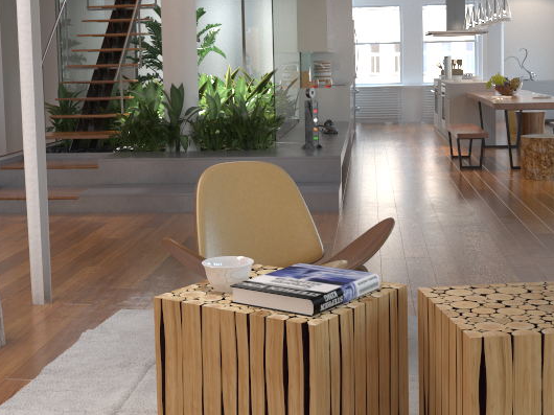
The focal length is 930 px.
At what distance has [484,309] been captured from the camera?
2.44m

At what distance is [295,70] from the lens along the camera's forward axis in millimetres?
11674

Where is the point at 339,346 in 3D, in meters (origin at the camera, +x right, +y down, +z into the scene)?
(0.16, 0.36, 2.44)

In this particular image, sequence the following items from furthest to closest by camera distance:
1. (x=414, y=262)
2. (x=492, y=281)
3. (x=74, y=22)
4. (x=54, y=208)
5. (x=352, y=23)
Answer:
(x=352, y=23) → (x=74, y=22) → (x=54, y=208) → (x=414, y=262) → (x=492, y=281)

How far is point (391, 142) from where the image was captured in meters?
12.9

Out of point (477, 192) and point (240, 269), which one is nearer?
point (240, 269)

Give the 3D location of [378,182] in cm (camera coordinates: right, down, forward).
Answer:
(97, -24, 885)

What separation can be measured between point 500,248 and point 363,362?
3376mm

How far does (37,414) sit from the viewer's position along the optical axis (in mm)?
3181

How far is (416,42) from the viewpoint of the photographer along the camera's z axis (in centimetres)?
1676

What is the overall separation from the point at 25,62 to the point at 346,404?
2699 millimetres

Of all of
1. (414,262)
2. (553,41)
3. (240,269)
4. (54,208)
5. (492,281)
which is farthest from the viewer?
(553,41)

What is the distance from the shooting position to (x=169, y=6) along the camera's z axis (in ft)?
27.4

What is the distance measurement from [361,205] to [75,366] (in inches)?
164

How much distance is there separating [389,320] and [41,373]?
5.16ft

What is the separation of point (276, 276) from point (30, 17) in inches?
98.1

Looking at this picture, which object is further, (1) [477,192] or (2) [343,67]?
(2) [343,67]

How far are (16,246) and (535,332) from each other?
15.0 ft

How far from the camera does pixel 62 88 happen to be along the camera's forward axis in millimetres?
9654

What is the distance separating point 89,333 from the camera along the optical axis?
4056 millimetres

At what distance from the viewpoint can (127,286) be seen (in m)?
4.97

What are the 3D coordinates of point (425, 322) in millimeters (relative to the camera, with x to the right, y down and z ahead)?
(414, 318, 2610)

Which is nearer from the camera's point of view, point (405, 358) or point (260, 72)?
point (405, 358)
